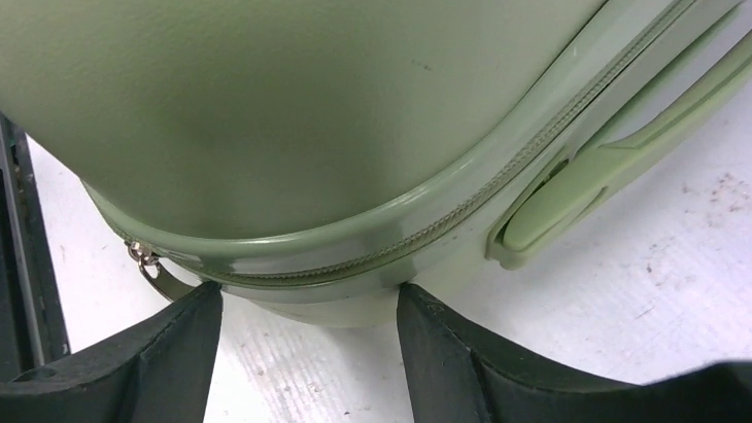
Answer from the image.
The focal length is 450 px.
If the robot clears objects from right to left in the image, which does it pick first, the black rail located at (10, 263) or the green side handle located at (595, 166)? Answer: The green side handle.
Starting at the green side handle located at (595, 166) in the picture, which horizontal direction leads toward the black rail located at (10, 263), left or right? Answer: Left.
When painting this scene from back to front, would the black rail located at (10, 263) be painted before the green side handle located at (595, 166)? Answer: Yes.
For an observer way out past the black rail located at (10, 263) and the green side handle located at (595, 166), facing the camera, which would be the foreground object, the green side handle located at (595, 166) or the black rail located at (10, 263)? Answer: The black rail.
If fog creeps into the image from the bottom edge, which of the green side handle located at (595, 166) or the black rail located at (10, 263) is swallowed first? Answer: The black rail.
